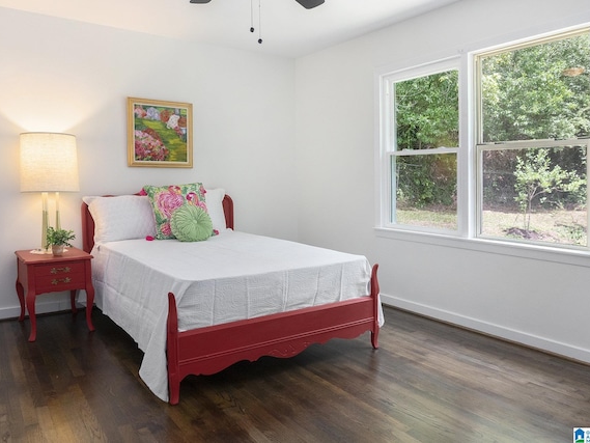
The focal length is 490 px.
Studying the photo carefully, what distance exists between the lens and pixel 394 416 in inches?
94.7

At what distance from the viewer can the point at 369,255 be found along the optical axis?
4.75 m

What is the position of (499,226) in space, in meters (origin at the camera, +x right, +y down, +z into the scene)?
(1.52, 0.04, 3.69)

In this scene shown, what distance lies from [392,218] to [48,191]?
2.96 m

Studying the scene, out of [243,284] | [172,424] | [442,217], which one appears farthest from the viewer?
[442,217]

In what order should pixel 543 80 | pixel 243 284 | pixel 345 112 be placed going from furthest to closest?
pixel 345 112 > pixel 543 80 > pixel 243 284

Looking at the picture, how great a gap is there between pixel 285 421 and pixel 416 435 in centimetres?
60

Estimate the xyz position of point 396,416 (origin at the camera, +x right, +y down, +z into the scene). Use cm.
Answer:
(50, 95, 240)

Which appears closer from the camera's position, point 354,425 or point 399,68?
point 354,425

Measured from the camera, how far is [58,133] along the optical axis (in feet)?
13.3

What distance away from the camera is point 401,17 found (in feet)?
13.6

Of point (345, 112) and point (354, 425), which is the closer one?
point (354, 425)

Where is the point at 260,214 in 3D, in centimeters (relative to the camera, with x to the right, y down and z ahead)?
(-38, -8, 543)

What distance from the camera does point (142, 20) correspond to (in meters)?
4.19

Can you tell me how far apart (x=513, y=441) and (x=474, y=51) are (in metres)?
2.74

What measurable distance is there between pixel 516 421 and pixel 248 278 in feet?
5.03

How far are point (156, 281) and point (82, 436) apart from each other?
3.00 ft

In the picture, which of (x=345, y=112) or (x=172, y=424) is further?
(x=345, y=112)

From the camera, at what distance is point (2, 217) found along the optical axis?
398 cm

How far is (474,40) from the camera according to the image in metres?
3.70

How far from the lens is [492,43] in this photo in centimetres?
356

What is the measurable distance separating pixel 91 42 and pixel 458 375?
401 cm

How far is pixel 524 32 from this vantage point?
3.36 meters
